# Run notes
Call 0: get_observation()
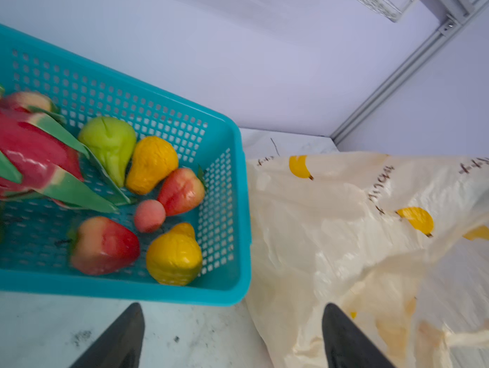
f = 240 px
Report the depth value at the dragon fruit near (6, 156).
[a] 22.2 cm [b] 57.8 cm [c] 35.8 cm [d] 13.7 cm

a

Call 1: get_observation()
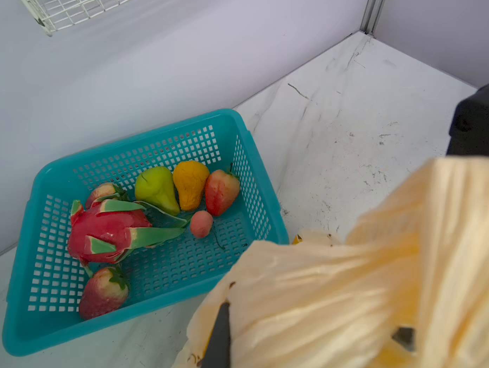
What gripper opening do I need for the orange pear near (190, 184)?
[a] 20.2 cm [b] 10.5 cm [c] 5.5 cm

c

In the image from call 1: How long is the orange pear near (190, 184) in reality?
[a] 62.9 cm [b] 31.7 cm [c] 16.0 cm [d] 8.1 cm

d

